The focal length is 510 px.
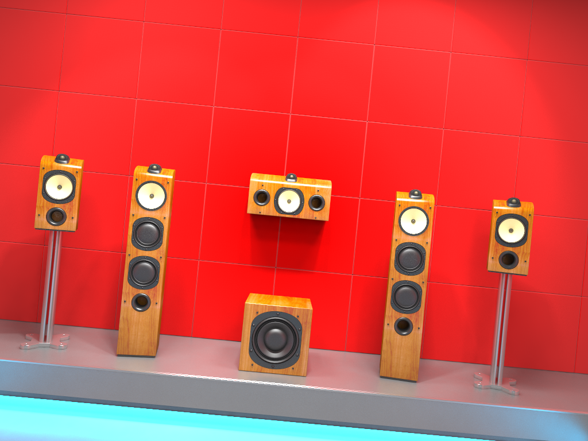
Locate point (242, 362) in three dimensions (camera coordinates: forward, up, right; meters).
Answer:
(2.68, -0.75, -0.27)

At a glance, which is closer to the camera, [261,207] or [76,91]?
[261,207]

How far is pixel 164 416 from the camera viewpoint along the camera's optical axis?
8.57 ft

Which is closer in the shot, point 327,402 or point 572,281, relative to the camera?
point 327,402

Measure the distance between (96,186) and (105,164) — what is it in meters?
0.16

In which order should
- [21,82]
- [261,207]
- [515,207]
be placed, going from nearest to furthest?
[515,207]
[261,207]
[21,82]

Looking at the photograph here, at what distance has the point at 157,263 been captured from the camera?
275cm

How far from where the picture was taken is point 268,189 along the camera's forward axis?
3.06 meters

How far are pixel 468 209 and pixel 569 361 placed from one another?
119cm

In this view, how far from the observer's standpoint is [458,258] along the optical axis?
3307 millimetres

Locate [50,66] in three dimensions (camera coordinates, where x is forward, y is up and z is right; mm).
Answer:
(3280, 993, -1570)

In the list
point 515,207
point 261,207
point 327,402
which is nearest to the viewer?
point 327,402

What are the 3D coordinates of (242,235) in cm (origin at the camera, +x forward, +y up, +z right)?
(329, -10, -33)

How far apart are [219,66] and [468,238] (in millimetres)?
1961

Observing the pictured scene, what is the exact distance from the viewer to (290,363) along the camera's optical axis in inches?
106

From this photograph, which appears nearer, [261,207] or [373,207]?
[261,207]

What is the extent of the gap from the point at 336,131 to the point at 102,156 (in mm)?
1521

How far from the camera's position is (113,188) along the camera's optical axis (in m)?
3.28

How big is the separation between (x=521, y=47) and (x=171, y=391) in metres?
2.97

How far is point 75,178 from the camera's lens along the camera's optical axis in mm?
2974

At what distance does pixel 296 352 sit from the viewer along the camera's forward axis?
8.80 ft

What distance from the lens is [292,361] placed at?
2.68m

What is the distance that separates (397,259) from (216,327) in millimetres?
1276
